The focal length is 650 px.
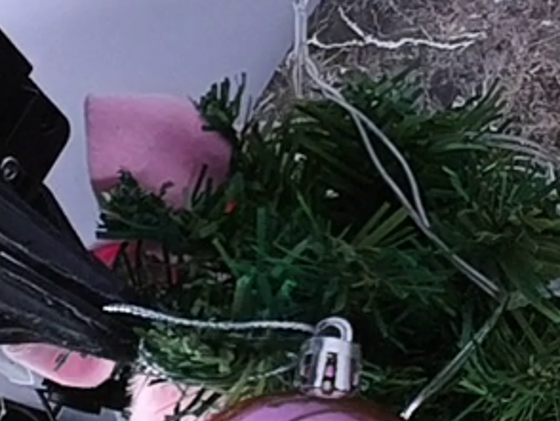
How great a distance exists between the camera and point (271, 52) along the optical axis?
79.0 centimetres

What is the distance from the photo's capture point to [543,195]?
14.3 centimetres

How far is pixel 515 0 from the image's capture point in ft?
1.575

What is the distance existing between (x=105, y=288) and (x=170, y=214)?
1.57 inches

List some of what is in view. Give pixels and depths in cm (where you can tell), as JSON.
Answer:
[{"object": "clear light string", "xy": [368, 140]}, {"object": "pink ornament", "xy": [145, 145], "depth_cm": 16.1}]

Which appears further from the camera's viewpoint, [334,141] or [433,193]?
[334,141]

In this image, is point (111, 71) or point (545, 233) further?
point (111, 71)

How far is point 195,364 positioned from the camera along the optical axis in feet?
0.378

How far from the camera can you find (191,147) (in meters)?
0.166

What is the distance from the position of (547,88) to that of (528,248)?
1.114 feet

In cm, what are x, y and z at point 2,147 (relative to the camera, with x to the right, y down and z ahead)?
(-7.6, -1.6, 16.8)

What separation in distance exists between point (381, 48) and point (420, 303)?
509mm

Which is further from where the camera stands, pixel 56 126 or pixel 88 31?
pixel 88 31

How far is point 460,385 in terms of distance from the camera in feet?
0.449

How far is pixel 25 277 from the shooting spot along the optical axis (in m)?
0.113

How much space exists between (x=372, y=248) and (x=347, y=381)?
0.121 feet

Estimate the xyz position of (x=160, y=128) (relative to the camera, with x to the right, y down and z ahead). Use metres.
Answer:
(-0.030, -0.021, 0.164)

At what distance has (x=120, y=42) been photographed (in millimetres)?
711
